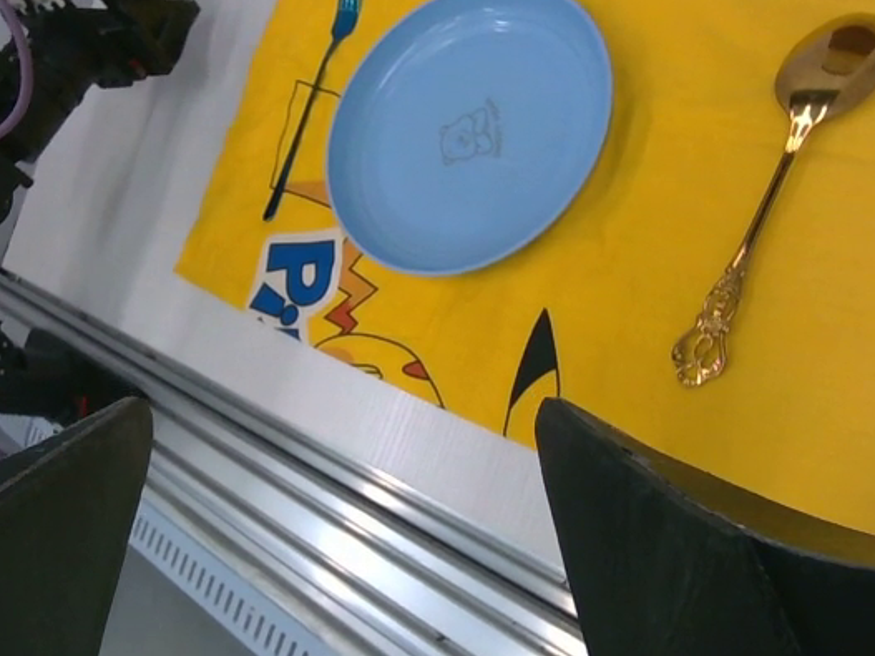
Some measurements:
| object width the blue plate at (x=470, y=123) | 0.196 meters |
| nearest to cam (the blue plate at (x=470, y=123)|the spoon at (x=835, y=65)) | The spoon |
